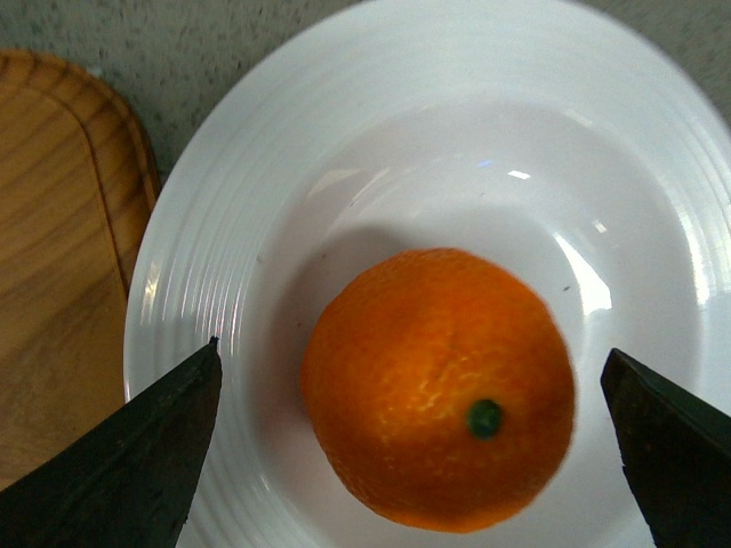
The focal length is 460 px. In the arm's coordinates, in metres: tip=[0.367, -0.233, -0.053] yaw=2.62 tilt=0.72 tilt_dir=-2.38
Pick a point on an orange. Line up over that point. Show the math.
Orange: pixel (439, 387)
Spot straight below the gripper: (411, 363)
Offset right in the image ≈ 0.002 m
Offset up in the image ≈ -0.004 m
Image right, in the arm's axes = (cos(yaw), sin(yaw)) = (cos(2.62), sin(2.62)) = (-0.867, 0.498)
Image up, in the arm's axes = (-sin(yaw), cos(yaw)) = (-0.498, -0.867)
Move = offset right × image right + offset up × image up = 0.002 × (-0.867, 0.498) + (-0.004) × (-0.498, -0.867) = (0.000, 0.004) m
New position = tip + move = (0.367, -0.233) + (0.000, 0.004) = (0.367, -0.229) m
Distance to move = √(0.000² + 0.004²) = 0.004 m
Lined up already (within 0.02 m)? 0.004 < 0.02, so yes
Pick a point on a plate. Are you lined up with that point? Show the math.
Plate: pixel (457, 137)
Spot straight below the gripper: (411, 363)
Offset right in the image ≈ 0.028 m
Offset up in the image ≈ 0.072 m
Image right, in the arm's axes = (cos(yaw), sin(yaw)) = (cos(2.62), sin(2.62)) = (-0.867, 0.498)
Image up, in the arm's axes = (-sin(yaw), cos(yaw)) = (-0.498, -0.867)
Move = offset right × image right + offset up × image up = 0.028 × (-0.867, 0.498) + 0.072 × (-0.498, -0.867) = (-0.060, -0.048) m
New position = tip + move = (0.367, -0.233) + (-0.060, -0.048) = (0.307, -0.281) m
Distance to move = √((-0.060)² + (-0.048)²) = 0.077 m
Lined up (within 0.02 m)? 0.077 ≥ 0.02, so no
